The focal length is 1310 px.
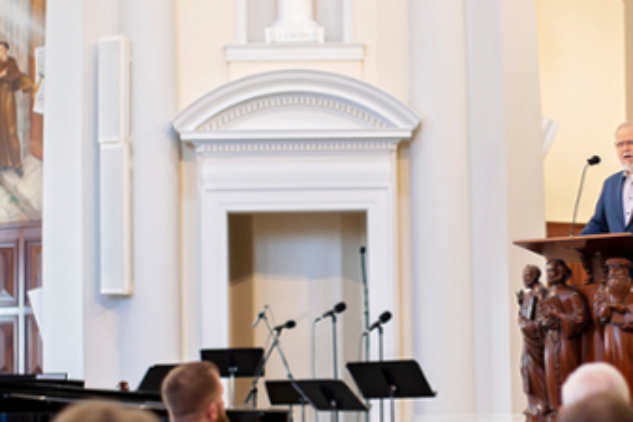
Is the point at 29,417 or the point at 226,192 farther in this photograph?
the point at 226,192

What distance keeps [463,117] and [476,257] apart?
115 cm

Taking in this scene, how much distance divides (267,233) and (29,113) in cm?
248

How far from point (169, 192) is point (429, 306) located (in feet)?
7.49

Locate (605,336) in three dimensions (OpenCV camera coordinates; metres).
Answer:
(1.45, 0.63, 6.49)

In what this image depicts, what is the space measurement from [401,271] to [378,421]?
4.02ft

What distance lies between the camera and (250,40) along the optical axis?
1101 centimetres

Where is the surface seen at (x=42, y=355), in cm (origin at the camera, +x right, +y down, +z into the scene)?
(-242, 128, 1180)

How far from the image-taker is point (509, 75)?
10592mm

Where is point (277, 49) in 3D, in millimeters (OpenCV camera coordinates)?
(-322, -1323, 10782)

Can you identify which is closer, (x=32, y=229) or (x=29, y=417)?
(x=29, y=417)

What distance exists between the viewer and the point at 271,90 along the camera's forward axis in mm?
10583

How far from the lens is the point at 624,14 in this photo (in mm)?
12705

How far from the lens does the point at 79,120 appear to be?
35.4 feet

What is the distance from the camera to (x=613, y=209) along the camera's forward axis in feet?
23.3

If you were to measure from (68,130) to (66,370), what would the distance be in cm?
195

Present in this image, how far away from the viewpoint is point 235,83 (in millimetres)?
10524

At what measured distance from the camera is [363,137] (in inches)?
416

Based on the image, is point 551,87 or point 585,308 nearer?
point 585,308

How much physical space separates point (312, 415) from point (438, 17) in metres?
3.49

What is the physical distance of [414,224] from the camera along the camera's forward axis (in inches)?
419
